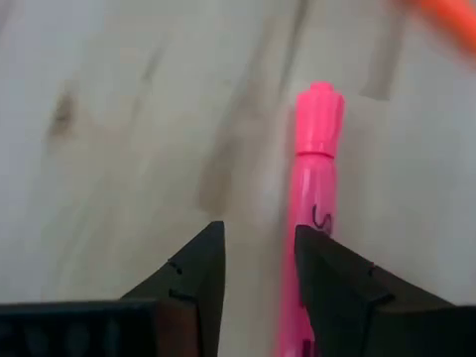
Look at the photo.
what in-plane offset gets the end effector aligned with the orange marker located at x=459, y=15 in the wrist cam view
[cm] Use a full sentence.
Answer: To point right at the orange marker located at x=459, y=15, I need to shift 8.5 cm right and 7.5 cm up.
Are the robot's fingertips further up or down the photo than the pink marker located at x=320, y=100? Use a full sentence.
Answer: In the photo, the robot's fingertips appear further down.
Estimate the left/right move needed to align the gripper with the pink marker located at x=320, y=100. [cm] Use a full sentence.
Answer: The horizontal offset in the image from the tool tip to the pink marker located at x=320, y=100 is 2.3 cm right.
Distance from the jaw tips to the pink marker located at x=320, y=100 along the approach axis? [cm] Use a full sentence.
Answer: The remaining forward travel before the fingers are even with the pink marker located at x=320, y=100 is 3.0 cm.
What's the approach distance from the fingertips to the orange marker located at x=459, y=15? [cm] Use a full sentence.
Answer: In the pointing direction, the distance still to close between the jaws and the orange marker located at x=459, y=15 is 5.3 cm.
